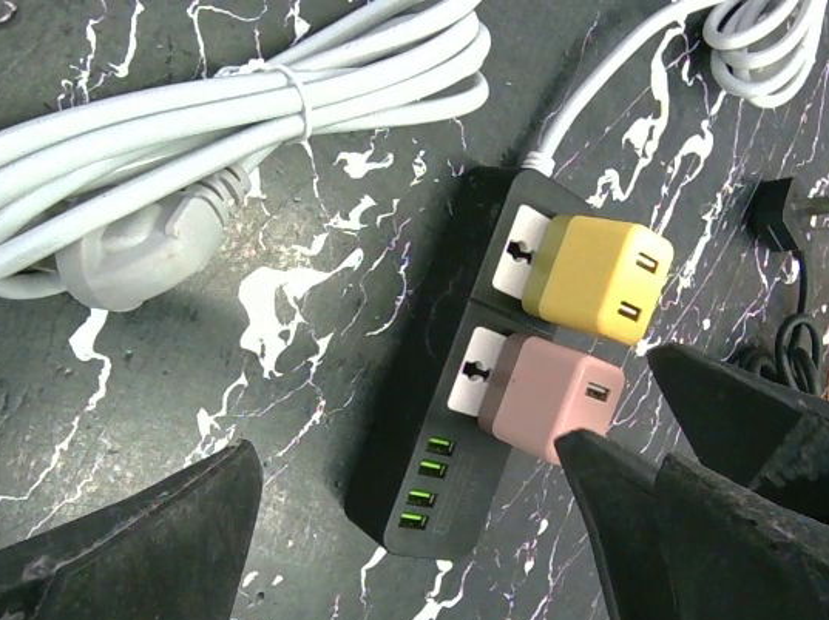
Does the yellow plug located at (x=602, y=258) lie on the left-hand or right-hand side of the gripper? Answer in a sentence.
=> Aligning the TCP with the yellow plug located at (x=602, y=258) requires a shift to the right.
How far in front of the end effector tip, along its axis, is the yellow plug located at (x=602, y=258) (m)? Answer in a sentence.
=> Looking down the gripper's axis, the fingertips are behind the yellow plug located at (x=602, y=258) by 0.098 meters.
